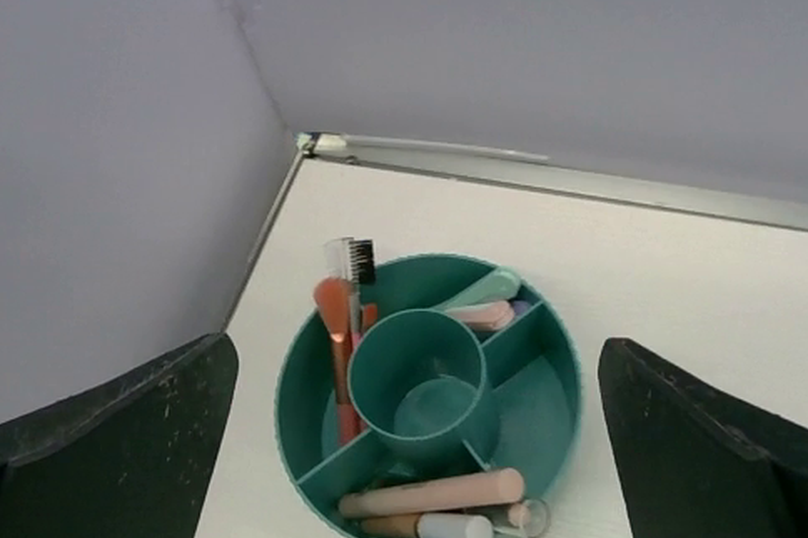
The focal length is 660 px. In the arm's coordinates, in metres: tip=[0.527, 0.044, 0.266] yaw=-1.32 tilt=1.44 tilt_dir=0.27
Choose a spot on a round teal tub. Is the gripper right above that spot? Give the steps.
Round teal tub: pixel (284, 408)
Going straight down, the gripper lands at: (478, 490)
Gap right in the image ≈ -0.099 m
Gap up in the image ≈ 0.049 m
Image right, in the arm's axes = (cos(yaw), sin(yaw)) = (cos(-1.32), sin(-1.32)) = (0.248, -0.969)
Image up, in the arm's axes = (-sin(yaw), cos(yaw)) = (0.969, 0.248)
Move = gap right × image right + gap up × image up = -0.099 × (0.248, -0.969) + 0.049 × (0.969, 0.248) = (0.023, 0.108) m
Target = tip + move = (0.527, 0.044) + (0.023, 0.108) = (0.550, 0.152) m
Length of the move = √(0.023² + 0.108²) = 0.110 m
Lined up (within 0.02 m)? 0.110 ≥ 0.02, so no
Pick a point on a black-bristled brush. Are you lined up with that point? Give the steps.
Black-bristled brush: pixel (356, 259)
Going straight down, the gripper lands at: (478, 490)
Gap right in the image ≈ -0.060 m
Gap up in the image ≈ 0.117 m
Image right, in the arm's axes = (cos(yaw), sin(yaw)) = (cos(-1.32), sin(-1.32)) = (0.248, -0.969)
Image up, in the arm's axes = (-sin(yaw), cos(yaw)) = (0.969, 0.248)
Move = gap right × image right + gap up × image up = -0.060 × (0.248, -0.969) + 0.117 × (0.969, 0.248) = (0.098, 0.087) m
Target = tip + move = (0.527, 0.044) + (0.098, 0.087) = (0.625, 0.131) m
Length of the move = √(0.098² + 0.087²) = 0.131 m
Lined up (within 0.02 m)? 0.131 ≥ 0.02, so no
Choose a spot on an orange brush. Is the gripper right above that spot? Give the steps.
Orange brush: pixel (333, 306)
Going straight down, the gripper lands at: (478, 490)
Gap right in the image ≈ -0.072 m
Gap up in the image ≈ 0.096 m
Image right, in the arm's axes = (cos(yaw), sin(yaw)) = (cos(-1.32), sin(-1.32)) = (0.248, -0.969)
Image up, in the arm's axes = (-sin(yaw), cos(yaw)) = (0.969, 0.248)
Move = gap right × image right + gap up × image up = -0.072 × (0.248, -0.969) + 0.096 × (0.969, 0.248) = (0.075, 0.094) m
Target = tip + move = (0.527, 0.044) + (0.075, 0.094) = (0.602, 0.138) m
Length of the move = √(0.075² + 0.094²) = 0.120 m
Lined up (within 0.02 m)? 0.120 ≥ 0.02, so no
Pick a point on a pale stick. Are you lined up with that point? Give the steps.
Pale stick: pixel (481, 306)
Going straight down, the gripper lands at: (478, 490)
Gap right in the image ≈ 0.001 m
Gap up in the image ≈ 0.097 m
Image right, in the arm's axes = (cos(yaw), sin(yaw)) = (cos(-1.32), sin(-1.32)) = (0.248, -0.969)
Image up, in the arm's axes = (-sin(yaw), cos(yaw)) = (0.969, 0.248)
Move = gap right × image right + gap up × image up = 0.001 × (0.248, -0.969) + 0.097 × (0.969, 0.248) = (0.094, 0.023) m
Target = tip + move = (0.527, 0.044) + (0.094, 0.023) = (0.621, 0.067) m
Length of the move = √(0.094² + 0.023²) = 0.097 m
Lined up (within 0.02 m)? 0.097 ≥ 0.02, so no
